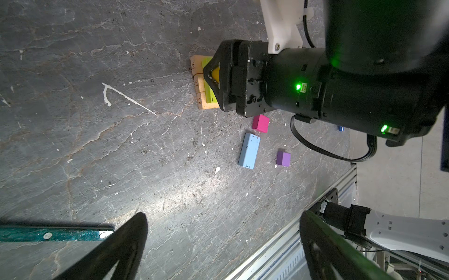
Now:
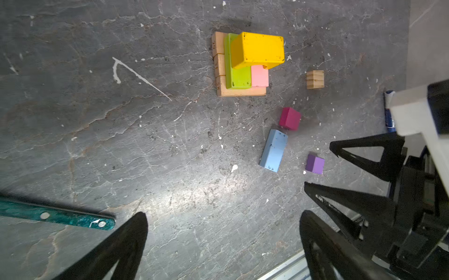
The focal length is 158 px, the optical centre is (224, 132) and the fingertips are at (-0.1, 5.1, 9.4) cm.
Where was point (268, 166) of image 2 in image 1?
[245, 165]
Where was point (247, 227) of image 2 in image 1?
[231, 219]
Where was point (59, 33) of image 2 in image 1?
[49, 64]
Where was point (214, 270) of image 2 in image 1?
[205, 261]
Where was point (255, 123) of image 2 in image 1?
[232, 129]
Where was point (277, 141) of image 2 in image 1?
[252, 142]
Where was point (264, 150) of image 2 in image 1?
[241, 152]
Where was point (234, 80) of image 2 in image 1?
[213, 96]
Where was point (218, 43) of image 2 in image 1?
[197, 64]
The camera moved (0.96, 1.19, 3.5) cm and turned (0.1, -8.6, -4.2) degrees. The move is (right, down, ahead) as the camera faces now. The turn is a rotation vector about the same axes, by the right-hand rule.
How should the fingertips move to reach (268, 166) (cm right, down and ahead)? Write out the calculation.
Same point in image 1: (245, 165)
Lens distortion: small
Corrected for the turn = (245, 165) rotated by (-0.1, 8.6, 4.2) degrees = (267, 169)
Shift in y = 169 − 166 = 3 px, too small to triangulate
Depth ≈ 25.0 cm
Right of the camera ≈ 7.0 cm
Down from the camera ≈ 5.1 cm
Offset = (right, down, depth) − fingertips = (7.0, 5.1, 25.0) − (-0.1, 5.1, 9.4) = (7.1, 0.0, 15.6) cm
Between the fingers? no
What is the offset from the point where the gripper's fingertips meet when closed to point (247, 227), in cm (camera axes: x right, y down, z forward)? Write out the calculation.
Same point in image 1: (231, 219)
Lens distortion: small
Corrected for the turn = (231, 219) rotated by (-0.1, 8.6, 4.2) degrees = (249, 222)
Shift in y = 222 − 227 = -5 px, too small to triangulate
Depth ≈ 25.8 cm
Right of the camera ≈ 3.7 cm
Down from the camera ≈ 14.6 cm
Offset = (right, down, depth) − fingertips = (3.7, 14.6, 25.8) − (-0.1, 5.1, 9.4) = (3.8, 9.5, 16.4) cm
Between the fingers? no
